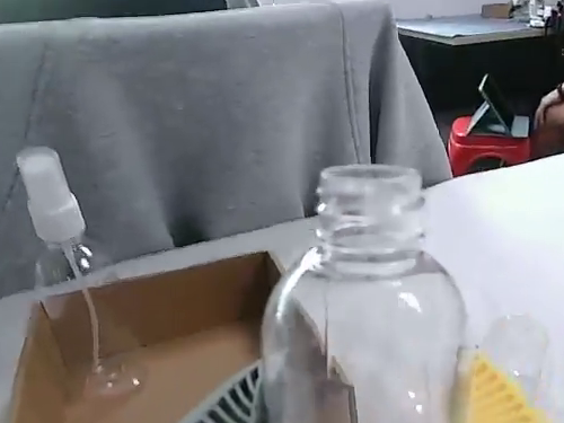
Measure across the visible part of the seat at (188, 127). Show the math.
Actual size ≈ 19.2 cm
Endpoints: (160, 17), (217, 237)
Size in the image = sqrt((217 - 160)^2 + (237 - 17)^2) = 227 px
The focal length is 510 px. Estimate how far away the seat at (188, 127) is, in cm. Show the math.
Distance from the camera = focal length * actual size / size in the image = 510 * 19.2 / 227 = 43.1 cm
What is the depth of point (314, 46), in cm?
40.9
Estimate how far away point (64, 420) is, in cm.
30.1
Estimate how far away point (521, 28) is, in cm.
171.2
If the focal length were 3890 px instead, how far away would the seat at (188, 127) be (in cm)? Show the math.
Distance from the camera = focal length * actual size / size in the image = 3890 * 19.2 / 227 = 329.0 cm
